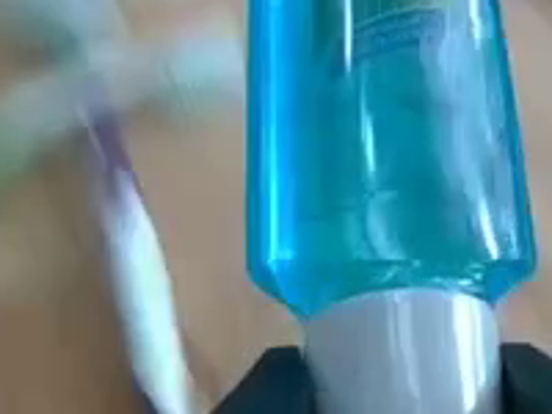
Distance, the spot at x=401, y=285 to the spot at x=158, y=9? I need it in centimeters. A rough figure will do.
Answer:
approximately 19 centimeters
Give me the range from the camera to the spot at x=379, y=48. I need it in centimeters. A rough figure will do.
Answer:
approximately 10 centimeters
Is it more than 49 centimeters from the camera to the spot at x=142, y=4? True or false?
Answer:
false
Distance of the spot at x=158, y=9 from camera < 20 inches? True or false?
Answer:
true
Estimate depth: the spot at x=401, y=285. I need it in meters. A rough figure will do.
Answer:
approximately 0.09 meters
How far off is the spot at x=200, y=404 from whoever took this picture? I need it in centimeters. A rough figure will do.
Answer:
approximately 18 centimeters
